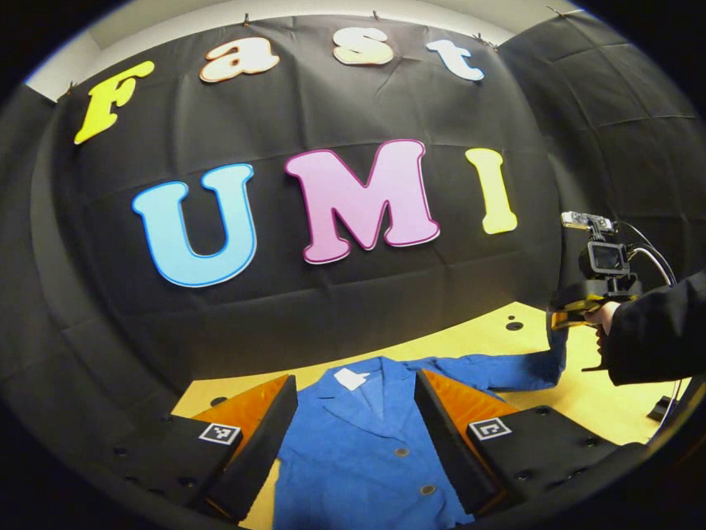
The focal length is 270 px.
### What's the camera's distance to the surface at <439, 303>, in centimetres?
72.3 cm.

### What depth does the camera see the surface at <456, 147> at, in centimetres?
63.7 cm.

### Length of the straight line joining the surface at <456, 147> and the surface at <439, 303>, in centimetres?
51.3 cm.

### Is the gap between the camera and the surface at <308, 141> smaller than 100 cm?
Yes.

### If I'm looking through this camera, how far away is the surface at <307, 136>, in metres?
0.559 m.

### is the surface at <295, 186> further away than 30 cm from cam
Yes.

